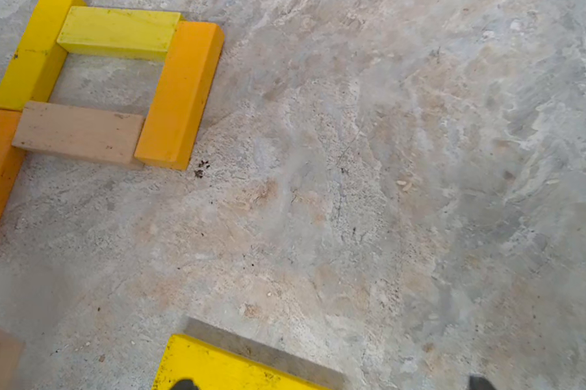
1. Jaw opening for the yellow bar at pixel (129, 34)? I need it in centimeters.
3.3 centimeters
